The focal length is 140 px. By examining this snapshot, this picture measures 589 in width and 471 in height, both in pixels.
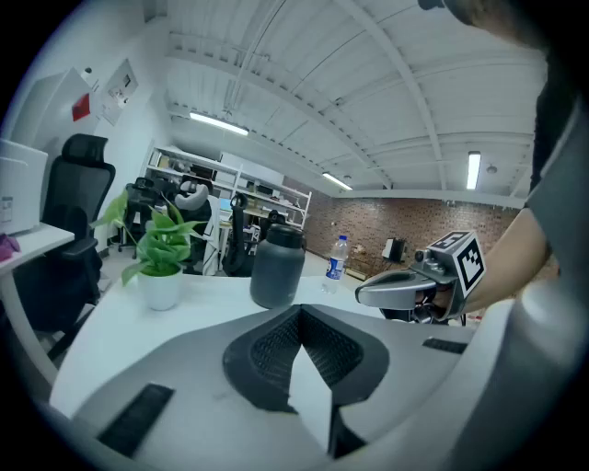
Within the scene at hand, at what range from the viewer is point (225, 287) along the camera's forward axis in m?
0.375

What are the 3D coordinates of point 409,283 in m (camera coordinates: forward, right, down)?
(0.148, 0.147, 0.068)

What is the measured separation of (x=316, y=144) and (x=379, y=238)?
3.135 m

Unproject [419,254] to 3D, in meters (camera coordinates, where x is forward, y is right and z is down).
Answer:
(0.180, 0.196, 0.035)

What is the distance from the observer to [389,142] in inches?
83.32

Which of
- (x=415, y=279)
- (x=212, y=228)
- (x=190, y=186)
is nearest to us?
(x=415, y=279)

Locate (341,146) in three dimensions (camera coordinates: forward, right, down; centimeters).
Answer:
(277.8, 101.3, -195.3)

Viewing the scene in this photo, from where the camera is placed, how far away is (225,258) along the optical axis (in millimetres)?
1354

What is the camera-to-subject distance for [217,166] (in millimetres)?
2884

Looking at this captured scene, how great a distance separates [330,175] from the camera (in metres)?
3.422

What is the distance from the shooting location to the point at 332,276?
1.701 ft

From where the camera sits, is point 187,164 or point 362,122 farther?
point 187,164

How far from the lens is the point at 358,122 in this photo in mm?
1945

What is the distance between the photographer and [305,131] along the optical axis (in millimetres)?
2555

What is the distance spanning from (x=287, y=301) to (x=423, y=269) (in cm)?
31.3

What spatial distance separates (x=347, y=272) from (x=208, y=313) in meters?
3.996

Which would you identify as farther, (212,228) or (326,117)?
(326,117)

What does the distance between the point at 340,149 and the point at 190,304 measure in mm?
3622

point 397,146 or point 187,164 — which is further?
point 187,164

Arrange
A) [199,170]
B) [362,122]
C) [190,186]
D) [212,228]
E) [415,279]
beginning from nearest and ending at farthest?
[415,279], [190,186], [212,228], [362,122], [199,170]

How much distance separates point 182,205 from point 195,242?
1.280ft

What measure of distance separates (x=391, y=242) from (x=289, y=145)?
11.250ft

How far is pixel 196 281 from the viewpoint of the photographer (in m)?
0.346
